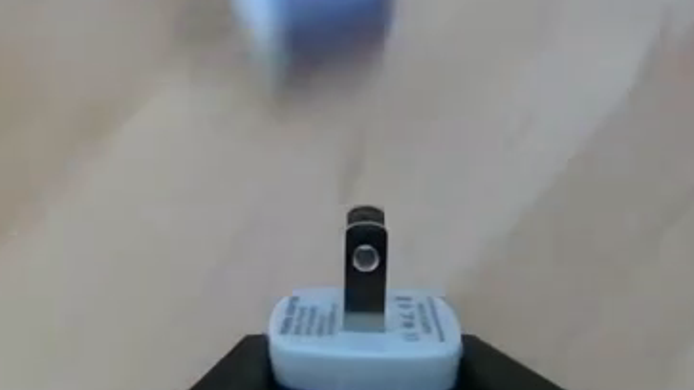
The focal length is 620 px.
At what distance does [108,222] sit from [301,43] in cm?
6.4

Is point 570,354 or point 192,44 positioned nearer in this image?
point 570,354

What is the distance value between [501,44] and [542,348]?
0.08 meters

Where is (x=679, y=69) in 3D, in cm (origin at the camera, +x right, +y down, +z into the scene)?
(8.3, -3.1, 16.5)

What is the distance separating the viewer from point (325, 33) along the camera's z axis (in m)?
0.14

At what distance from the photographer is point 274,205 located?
152 millimetres

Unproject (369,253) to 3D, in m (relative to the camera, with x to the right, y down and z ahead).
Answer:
(0.003, 0.009, 0.093)

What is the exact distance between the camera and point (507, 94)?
162mm

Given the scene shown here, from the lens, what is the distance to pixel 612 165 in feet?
0.51

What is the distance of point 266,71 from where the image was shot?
16.4 centimetres

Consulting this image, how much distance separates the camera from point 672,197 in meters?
0.15

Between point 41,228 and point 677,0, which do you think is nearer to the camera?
point 41,228

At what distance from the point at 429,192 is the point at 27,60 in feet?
0.37

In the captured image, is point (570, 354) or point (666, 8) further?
point (666, 8)

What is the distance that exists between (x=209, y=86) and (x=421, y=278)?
0.07 metres

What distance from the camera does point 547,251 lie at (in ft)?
0.49

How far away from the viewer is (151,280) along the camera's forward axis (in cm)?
14.6

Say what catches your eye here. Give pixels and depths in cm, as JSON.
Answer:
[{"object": "prong", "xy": [364, 262], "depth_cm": 9.3}]
